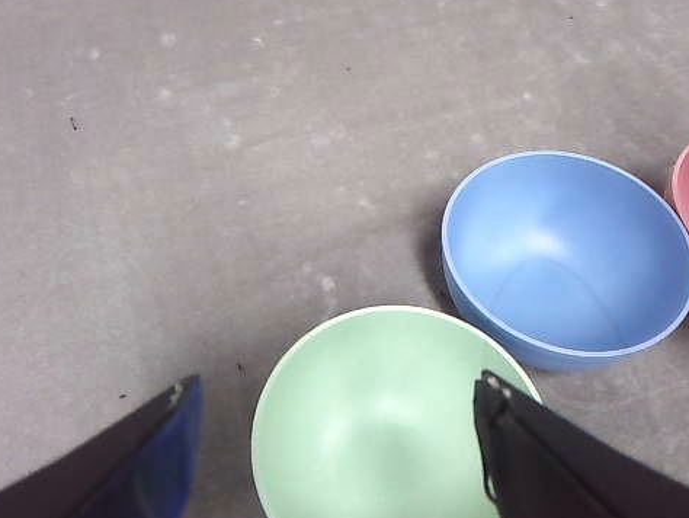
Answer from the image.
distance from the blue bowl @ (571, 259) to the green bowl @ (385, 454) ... 19.1 centimetres
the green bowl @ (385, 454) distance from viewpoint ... 38.4 centimetres
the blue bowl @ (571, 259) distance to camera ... 46.0 centimetres
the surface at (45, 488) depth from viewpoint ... 8.6 centimetres
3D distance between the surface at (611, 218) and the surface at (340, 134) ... 22.2 centimetres
